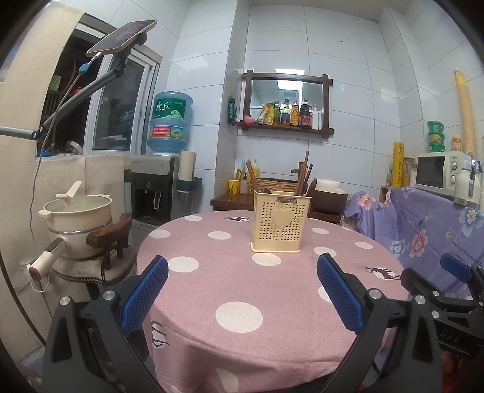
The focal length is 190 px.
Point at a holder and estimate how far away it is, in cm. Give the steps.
Location: (281, 222)
Edge pixels: (253, 220), (304, 224)
Size in the image = √((304 - 253)² + (224 - 220)²) = 51 px
Real size ≈ 13.2 cm
Depth = focal length · real size / size in the image = 190 · 13.2 / 51 = 49.2 cm
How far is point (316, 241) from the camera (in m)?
0.564
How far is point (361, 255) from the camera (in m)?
0.454
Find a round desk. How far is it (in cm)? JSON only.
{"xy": [212, 302], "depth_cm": 26.6}
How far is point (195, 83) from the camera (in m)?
1.100
